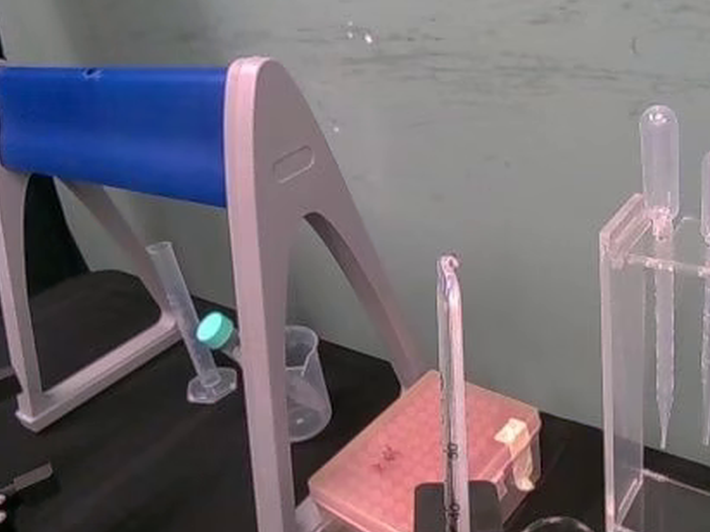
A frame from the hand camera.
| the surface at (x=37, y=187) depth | 1.202 meters |
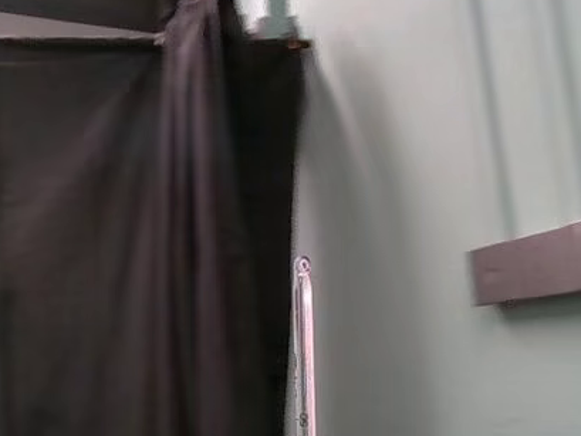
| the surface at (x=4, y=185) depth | 1.194 meters |
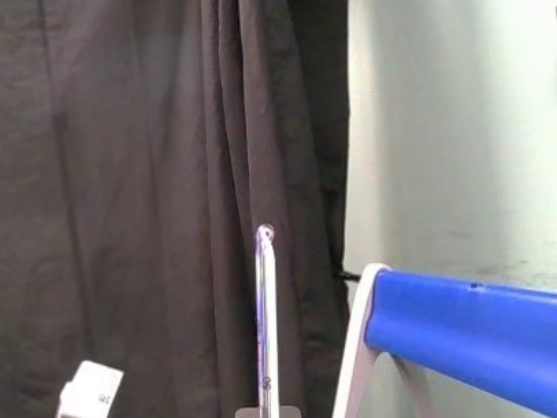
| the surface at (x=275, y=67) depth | 0.929 meters |
